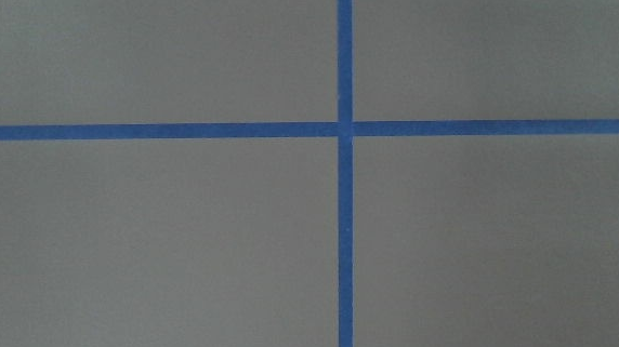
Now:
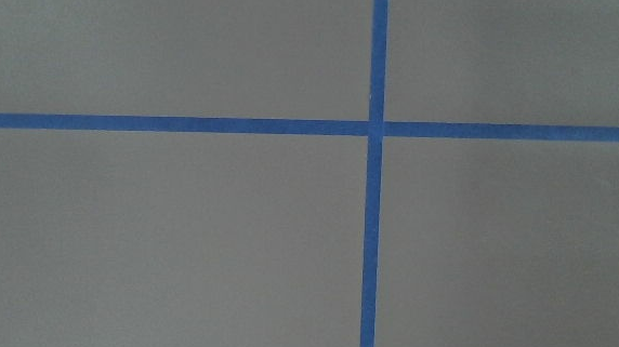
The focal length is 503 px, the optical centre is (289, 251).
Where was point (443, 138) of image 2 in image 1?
[412, 137]
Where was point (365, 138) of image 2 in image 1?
[335, 139]
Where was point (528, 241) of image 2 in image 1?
[502, 236]
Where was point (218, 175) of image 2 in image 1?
[191, 181]
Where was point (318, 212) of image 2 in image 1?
[291, 214]
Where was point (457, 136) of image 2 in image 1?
[426, 134]
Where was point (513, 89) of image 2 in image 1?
[481, 85]
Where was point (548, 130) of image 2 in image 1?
[517, 124]
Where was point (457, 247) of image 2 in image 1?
[430, 244]
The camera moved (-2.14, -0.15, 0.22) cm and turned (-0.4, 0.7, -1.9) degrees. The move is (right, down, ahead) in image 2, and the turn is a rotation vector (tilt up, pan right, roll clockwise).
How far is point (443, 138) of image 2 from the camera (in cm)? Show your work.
In image 1: (412, 137)
Lens distortion: small
Without the rotation = (412, 137) rotated by (0.4, -0.7, 1.9) degrees = (409, 138)
Disparity in x = 409 - 443 = -34 px
Pixels from centre = 409 - 289 = 120 px
Depth = (focal length * move right - pixels from centre * move ahead) / disparity = (503 * (-2.14) - 120 * 0.22) / (-34) = (-1076.42 - 26.4) / (-34) = -1102.82 / (-34) = 32.4 cm
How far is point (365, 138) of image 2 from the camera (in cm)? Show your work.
In image 1: (335, 139)
Lens distortion: small
Without the rotation = (335, 139) rotated by (0.4, -0.7, 1.9) degrees = (333, 137)
Disparity in x = 333 - 365 = -32 px
Pixels from centre = 333 - 289 = 44 px
Depth = (focal length * move right - pixels from centre * move ahead) / disparity = (503 * (-2.14) - 44 * 0.22) / (-32) = (-1076.42 - 9.68) / (-32) = -1086.1 / (-32) = 33.9 cm
